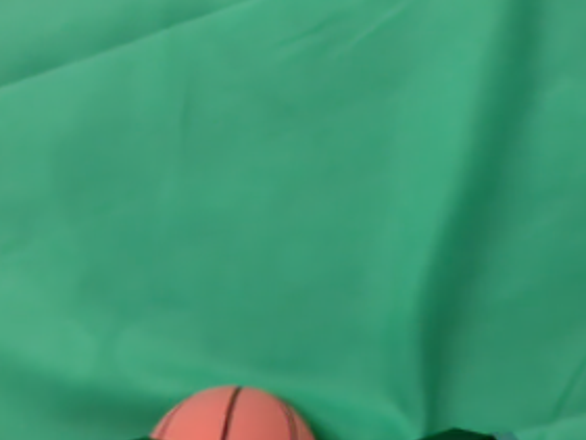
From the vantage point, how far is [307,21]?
0.337 m

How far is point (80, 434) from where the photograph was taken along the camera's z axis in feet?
1.150

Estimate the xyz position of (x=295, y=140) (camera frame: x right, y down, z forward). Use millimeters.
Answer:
(1, -29, 338)

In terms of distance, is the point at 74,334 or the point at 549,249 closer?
the point at 549,249

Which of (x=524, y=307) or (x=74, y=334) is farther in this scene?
(x=74, y=334)

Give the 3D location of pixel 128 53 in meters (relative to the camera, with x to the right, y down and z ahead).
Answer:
(-0.061, -0.062, 0.346)

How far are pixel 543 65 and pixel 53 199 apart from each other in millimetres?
184

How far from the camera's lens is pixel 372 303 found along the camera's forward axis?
0.335 metres

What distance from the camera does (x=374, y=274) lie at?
335mm

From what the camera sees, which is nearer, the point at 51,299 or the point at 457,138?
the point at 457,138

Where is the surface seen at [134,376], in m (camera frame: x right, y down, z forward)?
(-0.058, 0.057, 0.347)

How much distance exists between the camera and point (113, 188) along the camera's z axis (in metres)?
0.348

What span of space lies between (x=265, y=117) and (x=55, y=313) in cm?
10.6

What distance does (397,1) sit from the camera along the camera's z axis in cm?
33.2

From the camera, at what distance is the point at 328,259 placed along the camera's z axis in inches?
13.29

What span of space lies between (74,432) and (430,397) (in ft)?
0.428

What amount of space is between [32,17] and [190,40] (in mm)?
61

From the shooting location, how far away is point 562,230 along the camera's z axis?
326mm

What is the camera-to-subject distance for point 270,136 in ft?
1.114

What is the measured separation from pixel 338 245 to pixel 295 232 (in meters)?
0.016

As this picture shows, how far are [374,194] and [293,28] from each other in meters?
0.067
